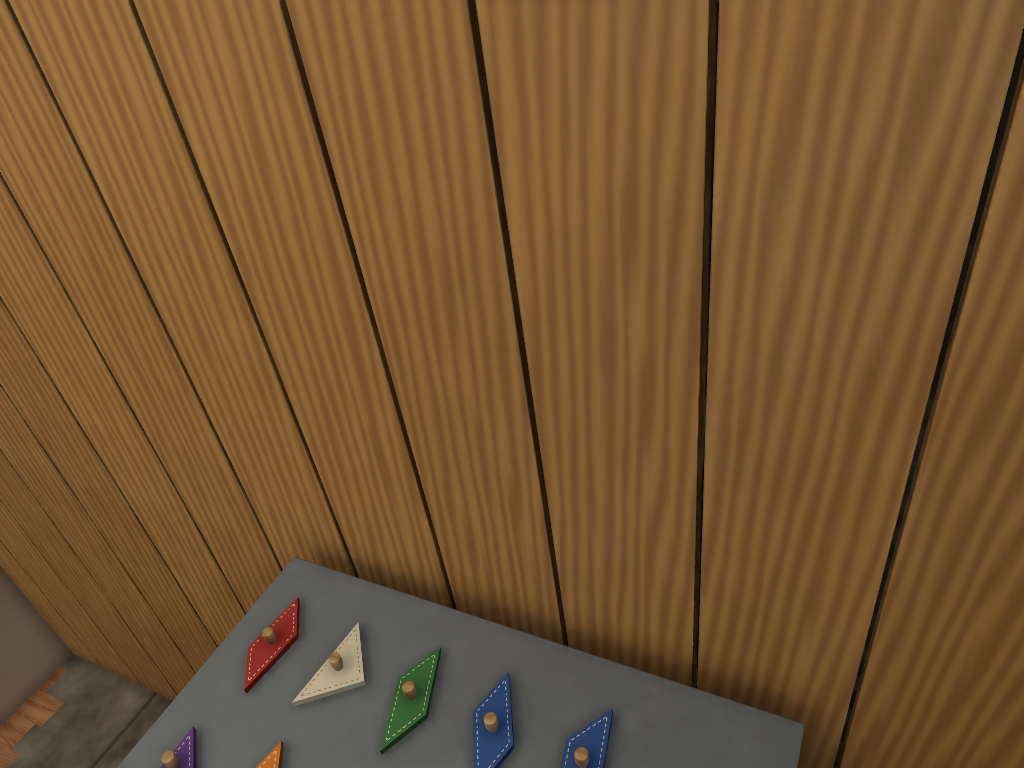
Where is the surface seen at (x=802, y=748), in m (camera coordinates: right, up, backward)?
(0.301, -0.378, -0.765)

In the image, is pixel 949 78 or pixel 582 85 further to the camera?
pixel 582 85

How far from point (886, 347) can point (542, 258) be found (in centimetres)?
23.7

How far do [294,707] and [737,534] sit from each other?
19.48 inches

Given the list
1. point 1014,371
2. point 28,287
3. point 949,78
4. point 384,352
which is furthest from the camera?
point 28,287

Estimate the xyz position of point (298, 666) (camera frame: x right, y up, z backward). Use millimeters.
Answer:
(-236, -312, -817)

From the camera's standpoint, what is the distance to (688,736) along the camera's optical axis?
69.9 centimetres

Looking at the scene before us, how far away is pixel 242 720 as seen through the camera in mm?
773

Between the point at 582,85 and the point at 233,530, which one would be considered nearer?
the point at 582,85

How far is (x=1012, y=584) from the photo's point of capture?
53.4 centimetres

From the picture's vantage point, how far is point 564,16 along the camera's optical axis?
43.2 cm

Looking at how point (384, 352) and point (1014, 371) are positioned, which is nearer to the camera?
point (1014, 371)

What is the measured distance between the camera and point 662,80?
43.0 cm

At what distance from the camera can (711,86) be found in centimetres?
43.2

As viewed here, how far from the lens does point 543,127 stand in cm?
47.9

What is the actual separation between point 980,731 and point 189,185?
83.9cm

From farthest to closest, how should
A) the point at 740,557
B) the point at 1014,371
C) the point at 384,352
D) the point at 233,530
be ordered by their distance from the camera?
1. the point at 233,530
2. the point at 384,352
3. the point at 740,557
4. the point at 1014,371

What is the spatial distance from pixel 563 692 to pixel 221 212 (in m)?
0.57

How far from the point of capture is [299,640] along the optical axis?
844 millimetres

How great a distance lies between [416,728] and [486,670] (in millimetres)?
91

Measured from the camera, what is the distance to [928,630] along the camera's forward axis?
59.4 centimetres

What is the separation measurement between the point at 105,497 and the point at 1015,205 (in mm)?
1233

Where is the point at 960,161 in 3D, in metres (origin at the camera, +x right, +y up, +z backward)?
(0.236, 0.117, -0.389)
